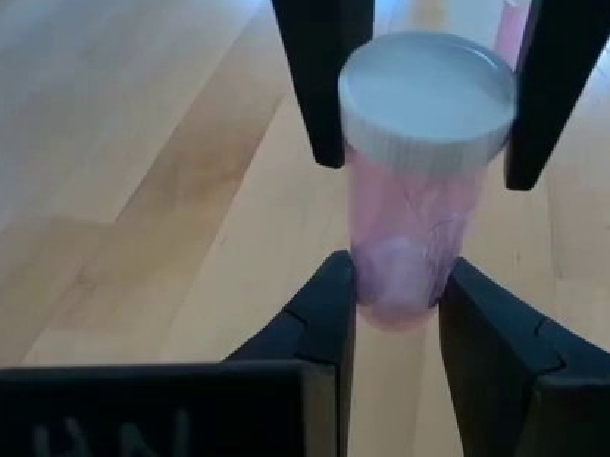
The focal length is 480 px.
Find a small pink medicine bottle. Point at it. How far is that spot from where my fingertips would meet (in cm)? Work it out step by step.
Where the fingertips would meet: at (405, 280), depth ≈ 11.0 cm
Small pink medicine bottle: at (427, 88), depth ≈ 7.0 cm
Forward = object depth - fingertip depth = 7.0 - 11.0 = -4.0 cm
Right of the fingertips ≈ 0.0 cm
Down from the fingertips ≈ -3.5 cm
Distance = sqrt(forward^2 + right^2 + down^2) = sqrt((-4.0)^2 + 0.0^2 + (-3.5)^2) = 5.3 cm
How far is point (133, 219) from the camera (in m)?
0.210
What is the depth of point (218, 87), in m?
0.272
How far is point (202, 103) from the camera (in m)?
0.262
